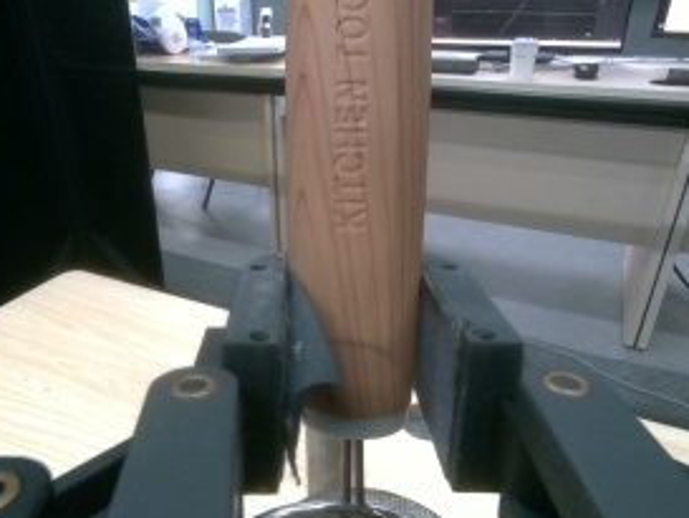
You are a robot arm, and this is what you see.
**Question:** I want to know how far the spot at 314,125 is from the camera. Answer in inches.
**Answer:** 3.4 inches

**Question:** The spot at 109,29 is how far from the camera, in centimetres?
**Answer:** 115.1 centimetres

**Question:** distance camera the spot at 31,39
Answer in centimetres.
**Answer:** 104.2 centimetres

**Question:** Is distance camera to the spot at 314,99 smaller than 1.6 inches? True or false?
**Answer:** false

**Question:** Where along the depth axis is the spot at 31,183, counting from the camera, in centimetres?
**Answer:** 122.5 centimetres

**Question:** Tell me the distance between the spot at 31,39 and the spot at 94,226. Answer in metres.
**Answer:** 0.434 metres

